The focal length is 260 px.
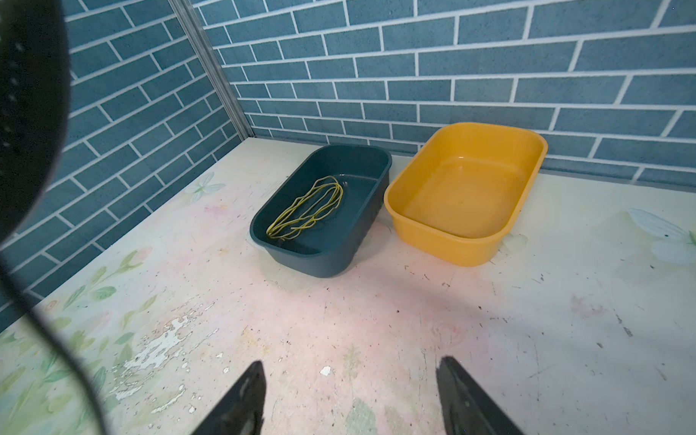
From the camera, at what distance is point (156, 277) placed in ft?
1.495

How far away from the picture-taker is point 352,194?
0.482 meters

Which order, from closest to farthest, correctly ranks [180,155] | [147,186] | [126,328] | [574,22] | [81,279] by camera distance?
1. [574,22]
2. [126,328]
3. [81,279]
4. [147,186]
5. [180,155]

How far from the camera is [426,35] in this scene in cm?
41.6

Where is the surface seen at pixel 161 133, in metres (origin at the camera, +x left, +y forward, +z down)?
(0.466, 0.650, -0.196)

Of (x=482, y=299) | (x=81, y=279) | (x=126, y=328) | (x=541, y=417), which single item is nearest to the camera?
(x=541, y=417)

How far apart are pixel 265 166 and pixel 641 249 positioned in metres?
0.665

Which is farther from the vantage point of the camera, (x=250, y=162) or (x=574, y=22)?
(x=250, y=162)

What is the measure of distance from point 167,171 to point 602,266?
875 millimetres

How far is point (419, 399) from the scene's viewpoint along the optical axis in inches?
9.86

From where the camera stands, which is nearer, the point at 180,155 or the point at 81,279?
the point at 81,279

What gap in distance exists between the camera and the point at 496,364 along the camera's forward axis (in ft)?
0.839

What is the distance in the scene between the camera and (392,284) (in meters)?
0.343

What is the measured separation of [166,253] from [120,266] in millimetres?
98

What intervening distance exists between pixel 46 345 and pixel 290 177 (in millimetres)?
462

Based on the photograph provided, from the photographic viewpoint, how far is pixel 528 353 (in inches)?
10.08

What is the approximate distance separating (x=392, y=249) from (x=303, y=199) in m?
0.170

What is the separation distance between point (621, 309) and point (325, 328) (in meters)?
0.324

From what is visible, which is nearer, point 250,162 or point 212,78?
point 250,162

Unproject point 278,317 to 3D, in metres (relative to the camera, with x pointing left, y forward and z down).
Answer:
(0.095, 0.348, 0.128)

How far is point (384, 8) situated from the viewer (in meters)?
0.424

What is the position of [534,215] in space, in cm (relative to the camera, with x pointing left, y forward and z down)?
(-26.8, 36.8, -0.3)

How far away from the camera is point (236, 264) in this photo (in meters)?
0.433
